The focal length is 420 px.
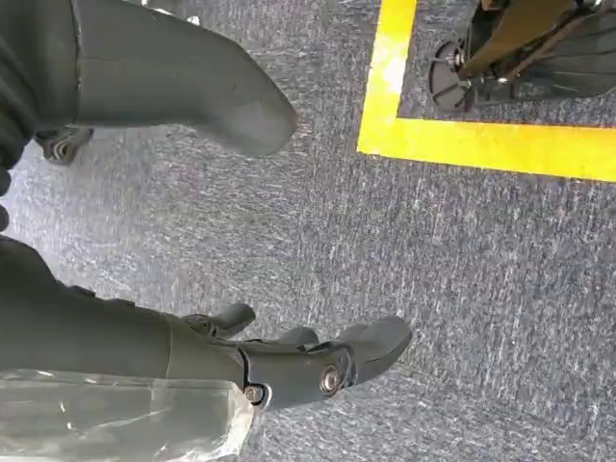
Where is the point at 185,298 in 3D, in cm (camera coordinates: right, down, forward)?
(-28.7, 15.9, 96.3)

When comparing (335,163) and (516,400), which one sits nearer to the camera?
(516,400)

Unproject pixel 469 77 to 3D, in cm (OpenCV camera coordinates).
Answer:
(21.2, -20.3, 55.3)

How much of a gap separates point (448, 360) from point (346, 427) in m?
0.231

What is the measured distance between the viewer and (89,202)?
4.020 feet

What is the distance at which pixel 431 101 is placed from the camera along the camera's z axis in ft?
2.061

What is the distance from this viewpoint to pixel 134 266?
3.562 ft

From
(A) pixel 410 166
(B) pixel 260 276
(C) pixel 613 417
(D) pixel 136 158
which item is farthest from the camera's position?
(D) pixel 136 158

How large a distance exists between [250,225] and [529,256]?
1.651 ft

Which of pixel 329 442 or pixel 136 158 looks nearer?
pixel 329 442

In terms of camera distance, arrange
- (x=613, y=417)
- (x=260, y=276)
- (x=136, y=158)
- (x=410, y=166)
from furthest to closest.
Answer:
(x=136, y=158), (x=260, y=276), (x=410, y=166), (x=613, y=417)

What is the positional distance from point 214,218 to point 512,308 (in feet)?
1.982

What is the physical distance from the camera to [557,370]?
0.533 m

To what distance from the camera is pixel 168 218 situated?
3.283 feet

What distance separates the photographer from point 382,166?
2.212 ft

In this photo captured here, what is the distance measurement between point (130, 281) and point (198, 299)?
27.9 centimetres

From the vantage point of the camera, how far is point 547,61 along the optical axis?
1.678 feet

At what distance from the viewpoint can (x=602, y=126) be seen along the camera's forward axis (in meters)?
0.505

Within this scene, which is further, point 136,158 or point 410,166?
point 136,158

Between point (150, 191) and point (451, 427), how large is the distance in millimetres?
843

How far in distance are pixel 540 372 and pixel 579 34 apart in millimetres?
419

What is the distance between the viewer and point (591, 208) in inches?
20.11

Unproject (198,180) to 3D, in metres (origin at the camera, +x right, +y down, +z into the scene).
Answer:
(-0.247, -0.114, 0.933)
